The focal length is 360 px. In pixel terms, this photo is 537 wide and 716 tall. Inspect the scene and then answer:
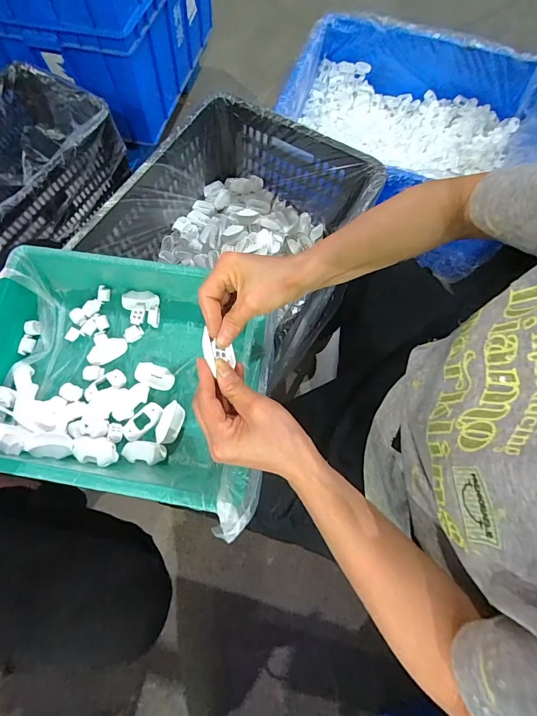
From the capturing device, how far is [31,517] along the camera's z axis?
487mm

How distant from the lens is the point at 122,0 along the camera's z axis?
0.701 metres

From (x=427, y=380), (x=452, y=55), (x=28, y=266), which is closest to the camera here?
(x=427, y=380)

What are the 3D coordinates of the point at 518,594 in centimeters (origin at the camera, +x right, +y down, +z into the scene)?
(14.3, 13.3, 26.3)

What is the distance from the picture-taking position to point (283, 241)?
2.493ft

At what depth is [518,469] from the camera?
0.244m

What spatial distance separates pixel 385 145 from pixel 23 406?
1.242 m

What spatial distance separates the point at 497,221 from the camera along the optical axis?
33.7cm

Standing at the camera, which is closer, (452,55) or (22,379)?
(22,379)

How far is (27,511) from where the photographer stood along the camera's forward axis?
1.602 feet

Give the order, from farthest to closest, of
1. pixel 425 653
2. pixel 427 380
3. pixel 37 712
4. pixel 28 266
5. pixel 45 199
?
pixel 37 712
pixel 45 199
pixel 28 266
pixel 427 380
pixel 425 653

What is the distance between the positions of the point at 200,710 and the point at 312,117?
1646 mm

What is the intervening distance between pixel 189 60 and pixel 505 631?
5.404ft

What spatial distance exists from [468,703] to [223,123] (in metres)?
0.804

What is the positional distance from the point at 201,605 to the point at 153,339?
0.762 m

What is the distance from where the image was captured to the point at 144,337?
1.612 feet

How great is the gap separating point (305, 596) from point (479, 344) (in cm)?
88.7

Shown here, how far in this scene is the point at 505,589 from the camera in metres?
0.275

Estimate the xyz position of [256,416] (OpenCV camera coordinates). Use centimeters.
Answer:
(-1.3, 4.2, 30.5)

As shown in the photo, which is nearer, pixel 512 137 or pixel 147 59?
pixel 147 59

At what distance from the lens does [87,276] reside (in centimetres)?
47.2

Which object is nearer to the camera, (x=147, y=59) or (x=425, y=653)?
(x=425, y=653)

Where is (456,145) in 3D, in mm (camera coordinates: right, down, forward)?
(576, -675, 1116)
